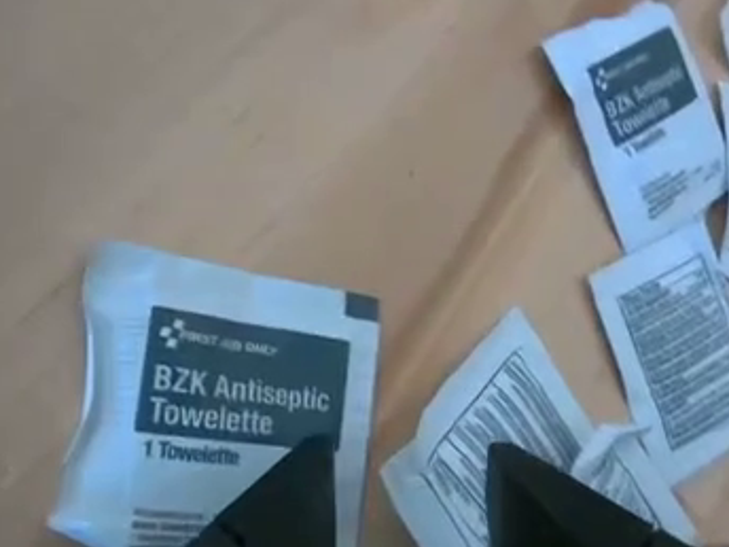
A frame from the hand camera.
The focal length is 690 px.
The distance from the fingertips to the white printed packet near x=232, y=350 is 3.8cm.
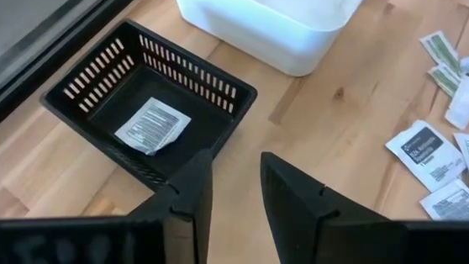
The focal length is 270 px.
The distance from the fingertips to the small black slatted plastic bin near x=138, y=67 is 22.2cm.
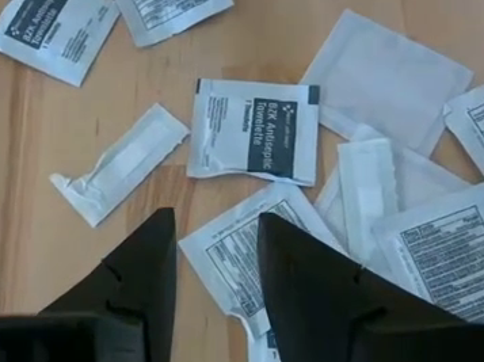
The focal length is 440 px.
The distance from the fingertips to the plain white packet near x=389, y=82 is 13.6cm.
